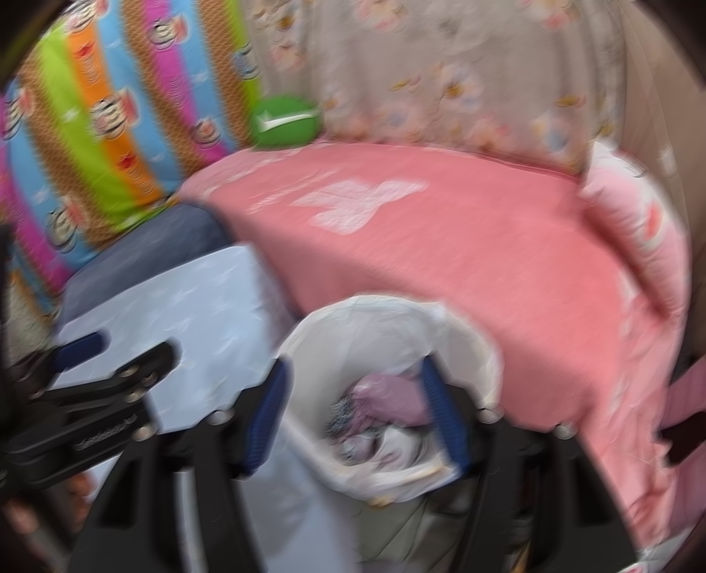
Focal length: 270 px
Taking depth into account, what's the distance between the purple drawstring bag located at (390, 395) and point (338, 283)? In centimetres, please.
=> 20.6cm.
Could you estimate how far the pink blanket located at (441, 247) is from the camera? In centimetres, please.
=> 40.4cm.
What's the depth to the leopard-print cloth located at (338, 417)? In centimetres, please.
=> 43.2cm.
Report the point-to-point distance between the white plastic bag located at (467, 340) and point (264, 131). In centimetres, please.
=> 128.1cm.
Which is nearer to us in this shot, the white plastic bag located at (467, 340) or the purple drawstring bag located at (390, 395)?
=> The white plastic bag.
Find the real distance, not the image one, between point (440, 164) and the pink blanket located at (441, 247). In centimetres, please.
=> 42.9cm.
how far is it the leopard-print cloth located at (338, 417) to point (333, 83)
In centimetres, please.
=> 119.8cm.
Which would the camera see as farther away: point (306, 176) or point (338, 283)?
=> Point (306, 176).
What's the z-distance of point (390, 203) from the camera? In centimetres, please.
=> 52.8cm.
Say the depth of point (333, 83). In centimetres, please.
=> 89.5cm.
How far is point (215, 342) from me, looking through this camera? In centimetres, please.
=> 36.1cm.
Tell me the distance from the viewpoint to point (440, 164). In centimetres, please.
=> 69.0cm.
